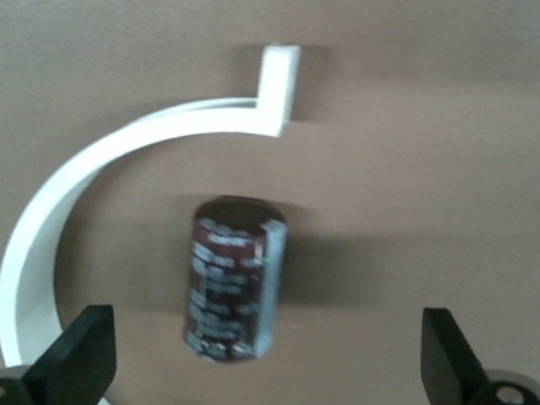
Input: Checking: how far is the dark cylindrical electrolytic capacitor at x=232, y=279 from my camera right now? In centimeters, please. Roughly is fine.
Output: about 16 centimeters
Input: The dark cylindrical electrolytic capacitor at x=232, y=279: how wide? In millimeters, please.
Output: about 29 millimeters
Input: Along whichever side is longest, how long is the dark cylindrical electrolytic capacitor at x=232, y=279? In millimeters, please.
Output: about 53 millimeters
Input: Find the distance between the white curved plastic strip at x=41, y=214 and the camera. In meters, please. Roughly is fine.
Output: about 0.16 meters
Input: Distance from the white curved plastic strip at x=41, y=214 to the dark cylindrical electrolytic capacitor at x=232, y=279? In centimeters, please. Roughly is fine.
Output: about 6 centimeters
